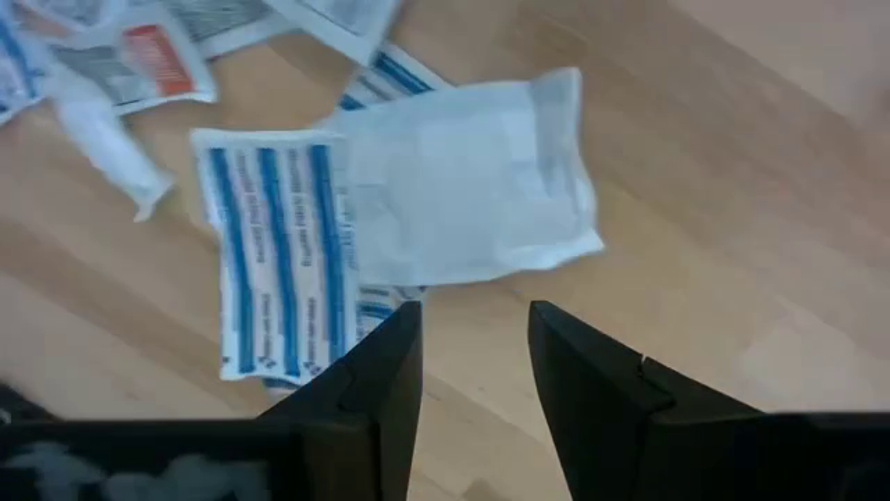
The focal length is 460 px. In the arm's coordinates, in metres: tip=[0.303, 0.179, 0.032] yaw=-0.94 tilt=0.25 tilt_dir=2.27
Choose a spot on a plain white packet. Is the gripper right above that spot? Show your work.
Plain white packet: pixel (474, 199)
Spot straight below the gripper: (505, 269)
Error right in the picture ≈ -0.010 m
Error up in the picture ≈ 0.022 m
Picture right, in the arm's axes = (cos(yaw), sin(yaw)) = (cos(-0.94), sin(-0.94)) = (0.590, -0.808)
Picture up, in the arm's axes = (-sin(yaw), cos(yaw)) = (0.808, 0.590)
Move = error right × picture right + error up × picture up = -0.010 × (0.590, -0.808) + 0.022 × (0.808, 0.590) = (0.012, 0.021) m
Target = tip + move = (0.303, 0.179) + (0.012, 0.021) = (0.315, 0.200) m
Length of the move = √(0.012² + 0.021²) = 0.024 m
Lined up (within 0.02 m)? 0.024 ≥ 0.02, so no
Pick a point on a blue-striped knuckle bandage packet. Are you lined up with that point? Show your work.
Blue-striped knuckle bandage packet: pixel (270, 173)
Spot straight below the gripper: (505, 269)
Error right in the picture ≈ -0.077 m
Error up in the picture ≈ 0.027 m
Picture right, in the arm's axes = (cos(yaw), sin(yaw)) = (cos(-0.94), sin(-0.94)) = (0.590, -0.808)
Picture up, in the arm's axes = (-sin(yaw), cos(yaw)) = (0.808, 0.590)
Move = error right × picture right + error up × picture up = -0.077 × (0.590, -0.808) + 0.027 × (0.808, 0.590) = (-0.024, 0.078) m
Target = tip + move = (0.303, 0.179) + (-0.024, 0.078) = (0.279, 0.257) m
Length of the move = √((-0.024)² + 0.078²) = 0.082 m
Lined up (within 0.02 m)? 0.082 ≥ 0.02, so no
